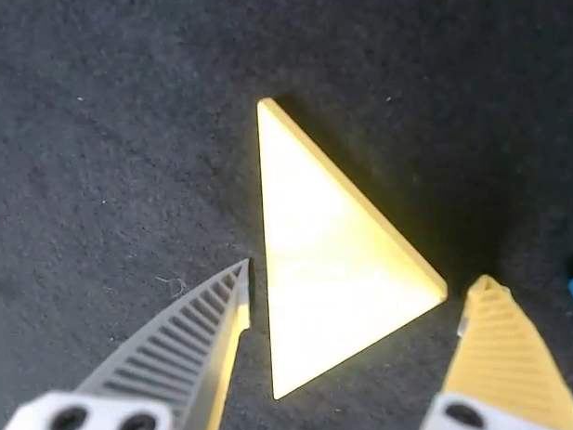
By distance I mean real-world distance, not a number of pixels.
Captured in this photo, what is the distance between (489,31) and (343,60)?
34 mm

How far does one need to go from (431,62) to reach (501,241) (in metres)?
0.052

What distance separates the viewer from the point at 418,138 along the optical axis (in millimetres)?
113

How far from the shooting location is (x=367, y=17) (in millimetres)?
104

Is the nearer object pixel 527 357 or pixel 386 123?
pixel 527 357

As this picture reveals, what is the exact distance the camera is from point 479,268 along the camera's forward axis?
0.124 meters

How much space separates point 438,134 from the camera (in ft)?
0.363

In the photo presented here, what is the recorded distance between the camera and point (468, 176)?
113 mm

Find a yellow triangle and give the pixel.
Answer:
(332, 269)

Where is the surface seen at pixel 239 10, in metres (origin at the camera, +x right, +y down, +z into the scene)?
(-0.013, -0.055, 0.114)

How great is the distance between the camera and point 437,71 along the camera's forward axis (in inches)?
4.12

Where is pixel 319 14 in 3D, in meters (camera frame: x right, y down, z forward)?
(0.008, -0.051, 0.107)

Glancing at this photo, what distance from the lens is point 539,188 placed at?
4.29 inches

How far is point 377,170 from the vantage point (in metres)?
0.120

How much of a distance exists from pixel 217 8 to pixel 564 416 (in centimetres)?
12.2

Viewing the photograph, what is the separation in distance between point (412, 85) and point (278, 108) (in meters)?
0.037
